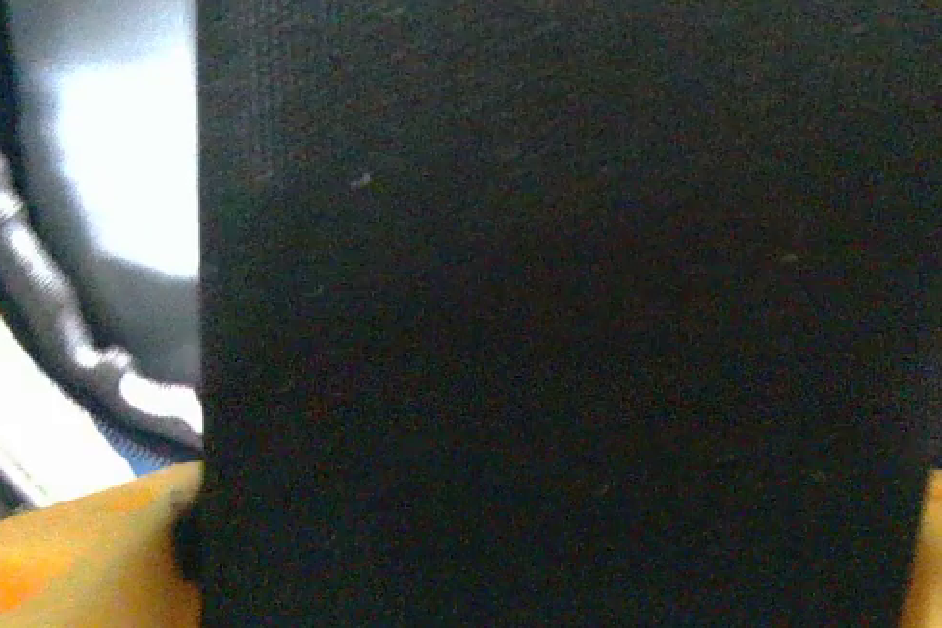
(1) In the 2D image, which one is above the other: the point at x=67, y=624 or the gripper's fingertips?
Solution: In the 2D image, the gripper's fingertips are above the point at x=67, y=624.
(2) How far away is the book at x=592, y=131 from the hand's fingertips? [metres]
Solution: It's 0.053 metres.
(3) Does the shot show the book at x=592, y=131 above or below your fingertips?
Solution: In the shot, the book at x=592, y=131 is above the fingertips.
